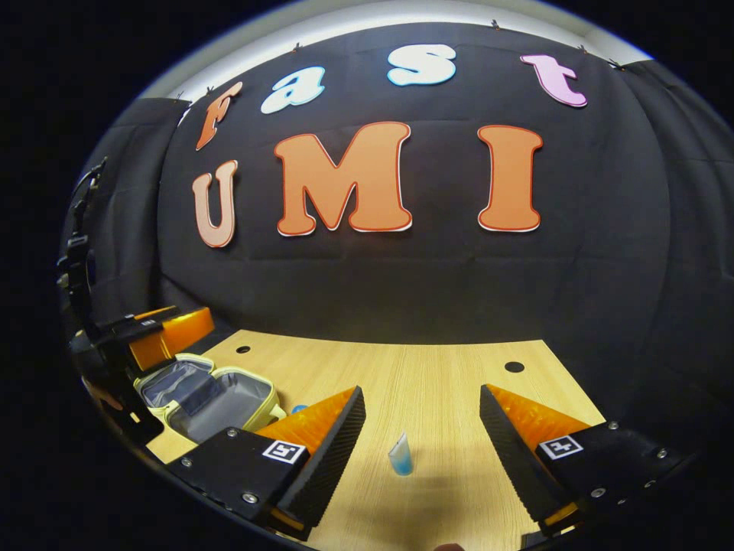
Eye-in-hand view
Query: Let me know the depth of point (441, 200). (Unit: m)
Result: around 0.515 m
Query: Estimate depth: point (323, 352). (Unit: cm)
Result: around 69.9 cm
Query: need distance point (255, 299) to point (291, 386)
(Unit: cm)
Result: around 36.1 cm
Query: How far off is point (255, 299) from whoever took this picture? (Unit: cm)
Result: around 76.6 cm
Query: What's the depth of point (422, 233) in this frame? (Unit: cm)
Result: around 55.4 cm
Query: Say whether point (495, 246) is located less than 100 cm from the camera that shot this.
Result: yes
